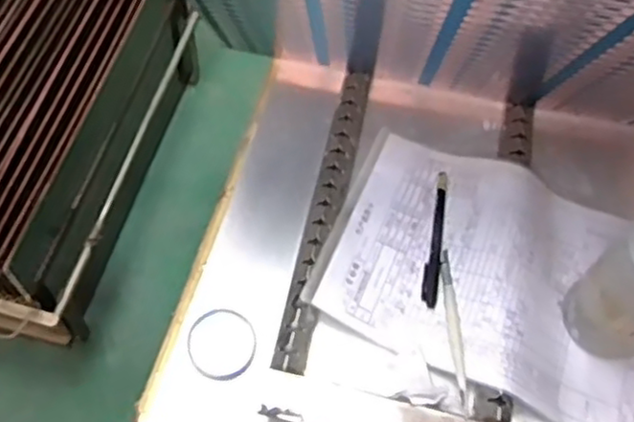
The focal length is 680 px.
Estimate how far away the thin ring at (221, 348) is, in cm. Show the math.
Edge pixels: (221, 307), (221, 381)
Real span parallel to the image plane ≈ 6.3 cm
Span in pixels = 381 - 307 = 74 px
Distance from the camera = focal length * real span / span in pixels = 680 * 6.3 / 74 = 57.9 cm
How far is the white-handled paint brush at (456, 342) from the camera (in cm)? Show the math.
Edge pixels: (443, 251), (468, 416)
Real span parallel to the image plane ≈ 14.4 cm
Span in pixels = sqrt((468 - 443)^2 + (416 - 251)^2) = 167 px
Distance from the camera = focal length * real span / span in pixels = 680 * 14.4 / 167 = 58.6 cm
